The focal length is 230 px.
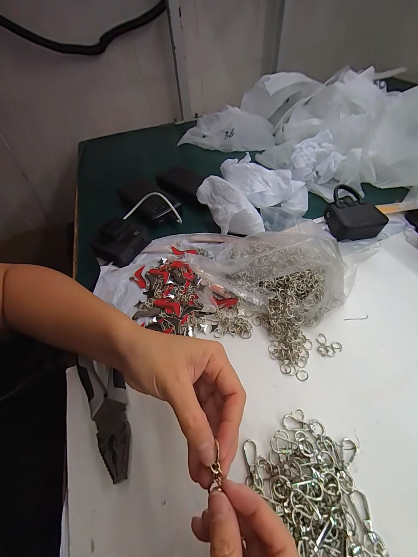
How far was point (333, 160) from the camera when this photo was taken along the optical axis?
46.6 centimetres

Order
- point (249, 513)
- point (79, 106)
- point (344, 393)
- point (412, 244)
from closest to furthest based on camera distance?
point (249, 513), point (344, 393), point (412, 244), point (79, 106)

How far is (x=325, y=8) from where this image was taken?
729 mm

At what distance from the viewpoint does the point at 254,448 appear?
0.221 metres

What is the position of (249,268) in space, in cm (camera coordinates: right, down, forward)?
(5.8, -1.4, 32.6)

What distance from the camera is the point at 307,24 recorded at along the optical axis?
71.9cm

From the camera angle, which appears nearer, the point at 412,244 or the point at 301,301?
the point at 301,301

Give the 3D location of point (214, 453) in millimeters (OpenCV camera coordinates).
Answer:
(4, 121, 157)

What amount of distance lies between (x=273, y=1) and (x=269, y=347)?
986 mm

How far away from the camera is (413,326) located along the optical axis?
0.286 meters

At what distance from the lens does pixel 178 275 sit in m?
0.359

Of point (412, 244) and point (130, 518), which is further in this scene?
point (412, 244)

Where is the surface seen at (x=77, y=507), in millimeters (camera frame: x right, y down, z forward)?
(-119, 206, 205)

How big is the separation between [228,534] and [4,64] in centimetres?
106.5

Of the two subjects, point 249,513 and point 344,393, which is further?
point 344,393

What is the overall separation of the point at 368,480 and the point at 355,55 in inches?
57.37

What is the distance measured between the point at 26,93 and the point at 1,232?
624 mm

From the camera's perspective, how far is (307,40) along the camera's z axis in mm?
765

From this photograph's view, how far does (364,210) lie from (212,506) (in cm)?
43.1

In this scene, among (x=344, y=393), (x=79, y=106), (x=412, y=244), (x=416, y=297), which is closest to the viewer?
(x=344, y=393)

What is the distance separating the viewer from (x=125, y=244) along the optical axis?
0.380 m

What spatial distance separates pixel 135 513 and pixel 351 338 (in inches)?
11.29

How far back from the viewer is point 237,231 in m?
0.387
